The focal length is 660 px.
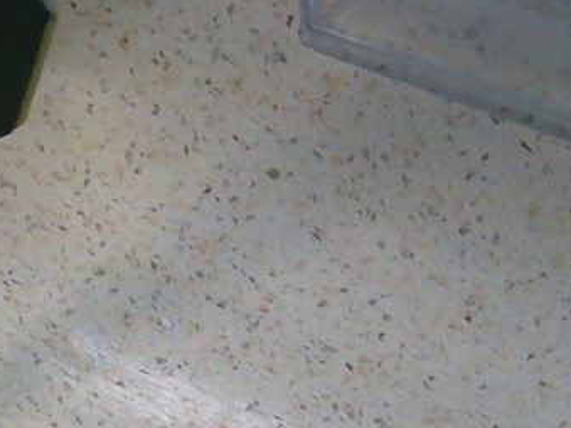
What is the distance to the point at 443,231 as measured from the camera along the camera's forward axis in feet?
0.67

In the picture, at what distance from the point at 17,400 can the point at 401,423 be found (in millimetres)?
140

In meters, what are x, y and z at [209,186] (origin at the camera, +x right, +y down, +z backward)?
(-0.025, -0.009, -0.222)

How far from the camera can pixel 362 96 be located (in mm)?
211

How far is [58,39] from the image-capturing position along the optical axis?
9.23 inches

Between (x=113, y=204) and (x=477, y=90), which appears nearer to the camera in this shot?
(x=477, y=90)

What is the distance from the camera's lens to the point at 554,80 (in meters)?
0.20

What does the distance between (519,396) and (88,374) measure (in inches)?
5.77

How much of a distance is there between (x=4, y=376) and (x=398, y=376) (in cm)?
14.4

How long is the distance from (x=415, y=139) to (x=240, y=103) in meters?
0.06

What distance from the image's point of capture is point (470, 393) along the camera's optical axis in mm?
202

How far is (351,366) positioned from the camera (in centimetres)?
21.1

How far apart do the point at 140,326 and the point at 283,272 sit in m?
0.06

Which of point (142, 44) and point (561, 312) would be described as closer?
point (561, 312)

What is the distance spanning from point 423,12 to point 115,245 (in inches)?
4.94

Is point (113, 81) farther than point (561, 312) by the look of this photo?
Yes

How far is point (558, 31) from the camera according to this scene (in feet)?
0.65

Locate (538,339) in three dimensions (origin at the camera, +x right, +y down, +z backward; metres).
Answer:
(0.077, 0.038, -0.198)

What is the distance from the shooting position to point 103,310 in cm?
23.0

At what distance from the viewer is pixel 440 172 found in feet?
0.67

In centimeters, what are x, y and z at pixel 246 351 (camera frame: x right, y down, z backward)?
(-1.3, 4.6, -21.8)
